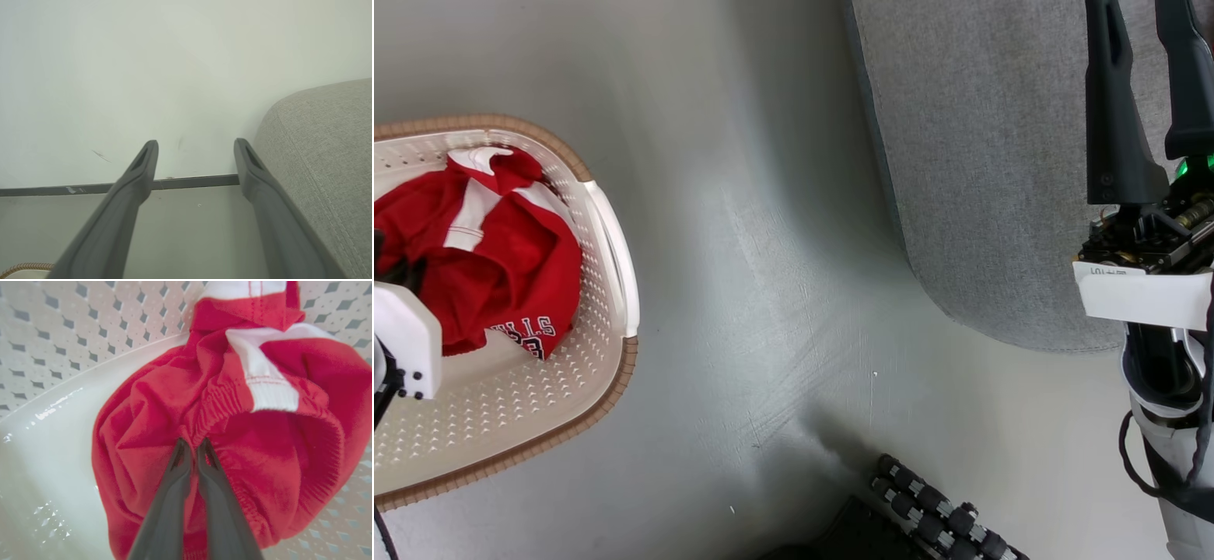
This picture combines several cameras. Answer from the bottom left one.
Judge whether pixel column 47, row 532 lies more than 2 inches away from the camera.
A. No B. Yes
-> B.
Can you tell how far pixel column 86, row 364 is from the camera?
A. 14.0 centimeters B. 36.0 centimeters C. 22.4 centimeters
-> A.
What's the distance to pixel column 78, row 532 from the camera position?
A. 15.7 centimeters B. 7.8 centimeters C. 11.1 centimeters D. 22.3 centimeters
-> A.
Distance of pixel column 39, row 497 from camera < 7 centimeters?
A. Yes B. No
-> B.
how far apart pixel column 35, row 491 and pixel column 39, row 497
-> 0.6 centimeters.
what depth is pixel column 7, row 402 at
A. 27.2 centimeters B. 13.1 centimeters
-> B.
